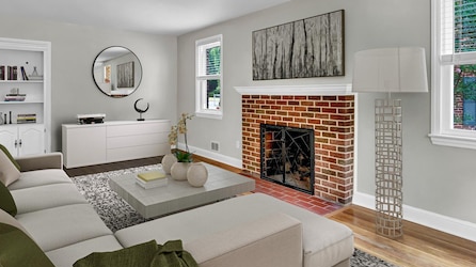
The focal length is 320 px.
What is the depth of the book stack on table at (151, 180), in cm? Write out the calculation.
Endpoints: (136, 182), (167, 176)
True size ≈ 27.9 cm
Apparent size = √((167 - 136)² + (182 - 176)²) = 32 px
Depth = focal length · true size / apparent size = 320 · 27.9 / 32 = 279.0 cm
